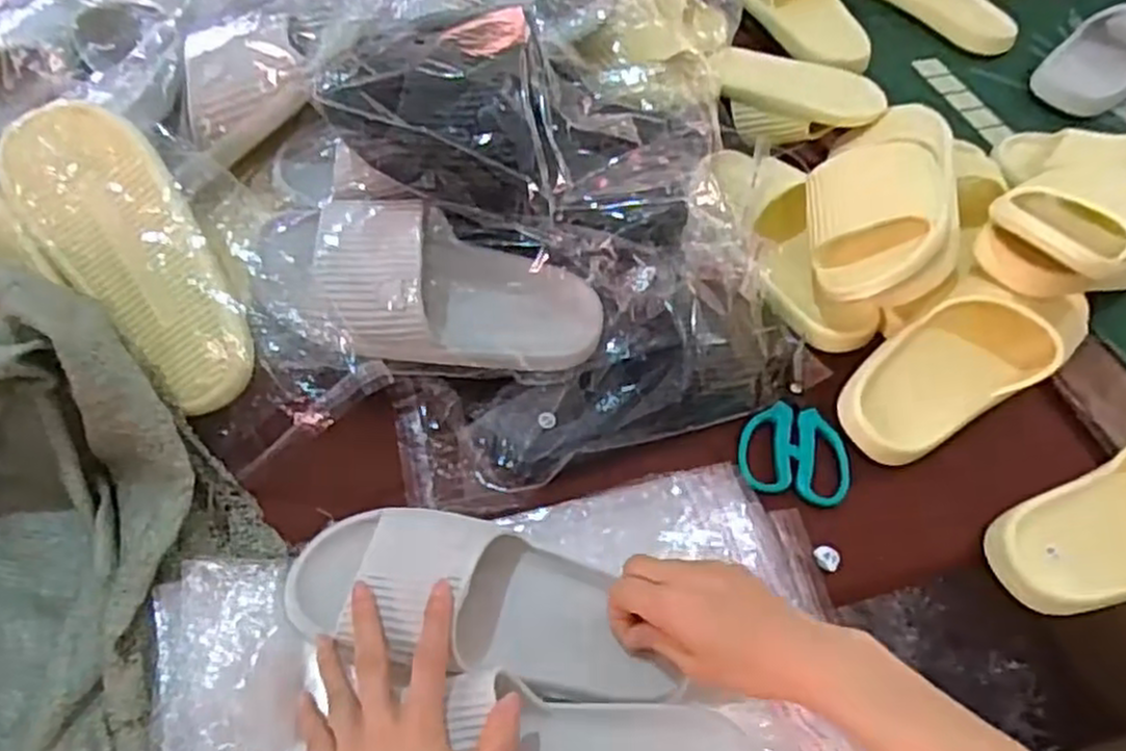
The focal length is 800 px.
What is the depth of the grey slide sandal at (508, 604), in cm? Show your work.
Opposite edges: (284, 586), (685, 682)
Real size: about 26.6 cm
Apparent size = sqrt((685 - 284)^2 + (682 - 586)^2) = 412 px
Distance = focal length * real size / apparent size = 800 * 26.6 / 412 = 51.7 cm
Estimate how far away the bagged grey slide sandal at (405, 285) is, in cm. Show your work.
Opposite edges: (252, 271), (601, 307)
Real size: about 26.1 cm
Apparent size = sqrt((601 - 252)^2 + (307 - 271)^2) = 351 px
Distance = focal length * real size / apparent size = 800 * 26.1 / 351 = 59.5 cm
